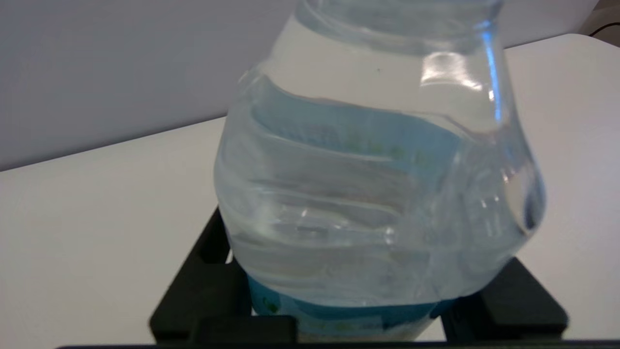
Operator: Say whether pixel (x=79, y=334) is located less than 3 inches from the camera that shot this. (yes/no)
Robot: No.
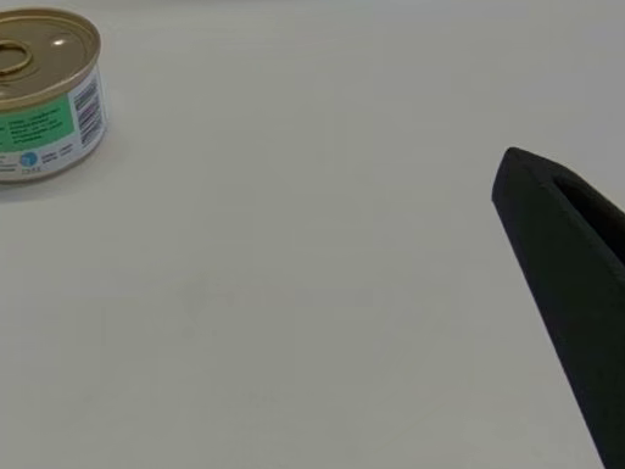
Operator: Say whether pixel (x=408, y=138) is located less than 7 inches from the camera that shot this. (yes/no)
Robot: No.
